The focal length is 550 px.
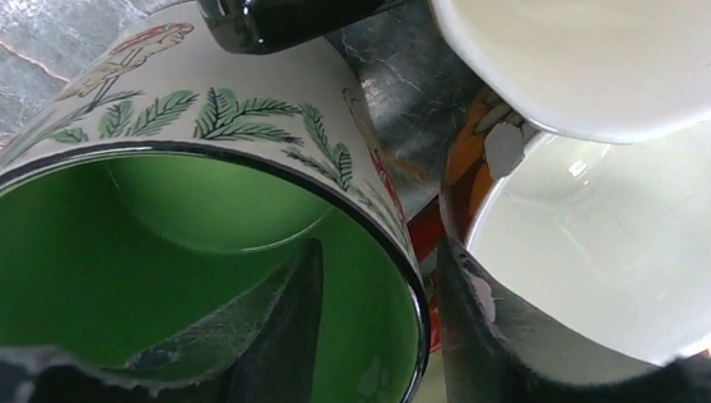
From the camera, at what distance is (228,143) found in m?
0.092

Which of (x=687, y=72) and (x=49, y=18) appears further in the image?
(x=49, y=18)

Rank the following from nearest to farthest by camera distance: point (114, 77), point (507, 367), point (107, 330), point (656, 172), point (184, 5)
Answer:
point (507, 367) → point (114, 77) → point (107, 330) → point (184, 5) → point (656, 172)

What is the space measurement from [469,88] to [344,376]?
117 millimetres

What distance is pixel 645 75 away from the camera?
0.097 m

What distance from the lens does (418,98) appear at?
20.6 cm

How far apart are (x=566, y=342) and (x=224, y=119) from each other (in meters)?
0.067

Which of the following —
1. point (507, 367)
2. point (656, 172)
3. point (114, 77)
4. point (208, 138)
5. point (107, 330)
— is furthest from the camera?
point (656, 172)

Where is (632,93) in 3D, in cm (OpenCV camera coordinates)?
(5.0, -1.9, 9.5)

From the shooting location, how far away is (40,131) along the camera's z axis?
10.1 centimetres

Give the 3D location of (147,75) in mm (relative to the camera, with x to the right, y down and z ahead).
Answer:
(-42, -26, 114)

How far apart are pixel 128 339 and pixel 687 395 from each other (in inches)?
5.72

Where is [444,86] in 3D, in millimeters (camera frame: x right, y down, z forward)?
(33, -43, 205)

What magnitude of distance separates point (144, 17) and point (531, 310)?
0.153 m

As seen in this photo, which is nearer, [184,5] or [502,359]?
[502,359]

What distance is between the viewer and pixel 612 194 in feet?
0.680

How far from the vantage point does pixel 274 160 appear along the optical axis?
9.3 centimetres

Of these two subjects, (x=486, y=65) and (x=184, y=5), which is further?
(x=184, y=5)

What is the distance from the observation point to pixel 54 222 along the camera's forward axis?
143 millimetres

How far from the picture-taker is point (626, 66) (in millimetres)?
99

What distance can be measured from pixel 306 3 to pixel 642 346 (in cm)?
16.2

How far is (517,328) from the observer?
0.086 meters

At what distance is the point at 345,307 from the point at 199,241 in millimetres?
57
